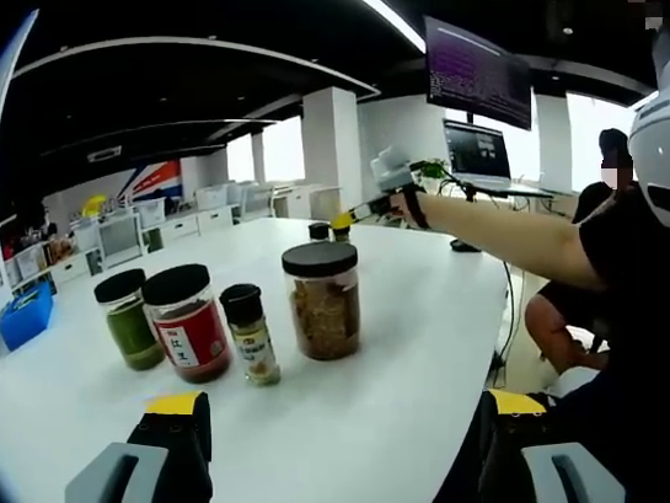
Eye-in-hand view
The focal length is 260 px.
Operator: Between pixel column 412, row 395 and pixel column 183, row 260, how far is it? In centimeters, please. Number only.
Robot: 78.7
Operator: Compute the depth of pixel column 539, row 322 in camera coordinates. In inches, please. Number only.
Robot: 28.4
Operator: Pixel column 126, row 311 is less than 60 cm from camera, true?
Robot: yes
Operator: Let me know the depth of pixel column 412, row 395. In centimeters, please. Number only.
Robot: 22.3
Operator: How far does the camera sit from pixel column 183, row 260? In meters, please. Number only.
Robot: 0.750
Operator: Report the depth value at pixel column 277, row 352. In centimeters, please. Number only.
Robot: 30.9
